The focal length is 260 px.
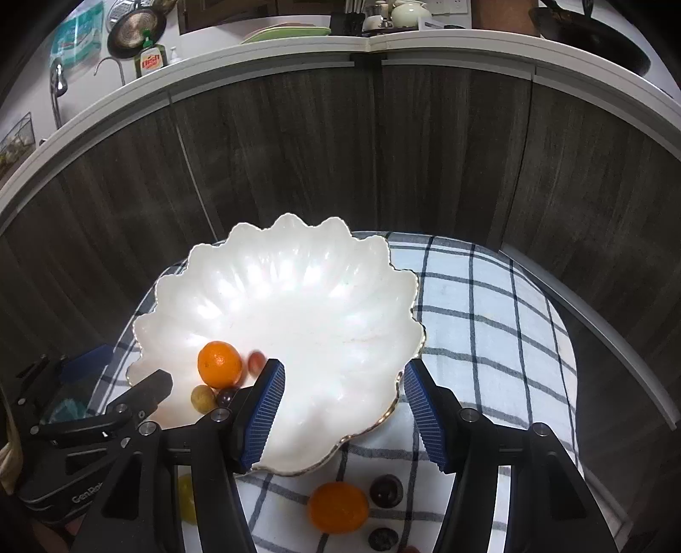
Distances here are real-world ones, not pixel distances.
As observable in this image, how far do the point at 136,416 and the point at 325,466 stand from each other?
149 millimetres

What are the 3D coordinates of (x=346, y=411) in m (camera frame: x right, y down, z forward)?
(0.002, 0.095, 0.195)

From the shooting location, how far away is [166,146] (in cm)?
33.9

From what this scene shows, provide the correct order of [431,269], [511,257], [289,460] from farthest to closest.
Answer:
[511,257]
[431,269]
[289,460]

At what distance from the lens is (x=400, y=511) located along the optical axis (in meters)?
0.15

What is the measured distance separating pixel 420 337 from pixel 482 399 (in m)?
0.10

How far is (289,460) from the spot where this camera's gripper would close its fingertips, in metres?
0.08

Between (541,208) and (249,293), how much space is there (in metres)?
0.46

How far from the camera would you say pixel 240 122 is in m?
0.40

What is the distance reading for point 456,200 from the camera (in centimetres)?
48.2

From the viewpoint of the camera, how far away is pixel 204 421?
0.07 metres

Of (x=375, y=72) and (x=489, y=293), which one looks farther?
(x=375, y=72)

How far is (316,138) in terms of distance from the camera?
1.657ft

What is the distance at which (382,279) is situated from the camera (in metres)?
0.26

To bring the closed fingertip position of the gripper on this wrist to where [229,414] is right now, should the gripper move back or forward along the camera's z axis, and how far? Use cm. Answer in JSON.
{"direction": "back", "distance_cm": 5.4}

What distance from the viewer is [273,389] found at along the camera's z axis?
0.334 feet

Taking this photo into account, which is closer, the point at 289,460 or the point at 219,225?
the point at 289,460

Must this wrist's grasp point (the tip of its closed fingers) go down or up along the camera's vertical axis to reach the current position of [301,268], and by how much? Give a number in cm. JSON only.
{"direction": "up", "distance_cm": 6.6}

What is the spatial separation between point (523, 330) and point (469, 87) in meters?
0.40

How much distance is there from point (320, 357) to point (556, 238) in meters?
0.41

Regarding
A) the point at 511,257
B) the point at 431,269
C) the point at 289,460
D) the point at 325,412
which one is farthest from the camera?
the point at 511,257

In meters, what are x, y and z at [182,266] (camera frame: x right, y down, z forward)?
(-0.264, -0.043, 0.369)

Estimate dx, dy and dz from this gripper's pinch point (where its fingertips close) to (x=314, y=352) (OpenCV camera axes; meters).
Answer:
(-0.030, 0.022, 0.123)

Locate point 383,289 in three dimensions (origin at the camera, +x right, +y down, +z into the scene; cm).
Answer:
(3.9, -0.3, 25.7)

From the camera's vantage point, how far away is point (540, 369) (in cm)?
20.6

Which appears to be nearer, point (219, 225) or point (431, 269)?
point (431, 269)

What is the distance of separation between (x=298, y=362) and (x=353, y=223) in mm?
554
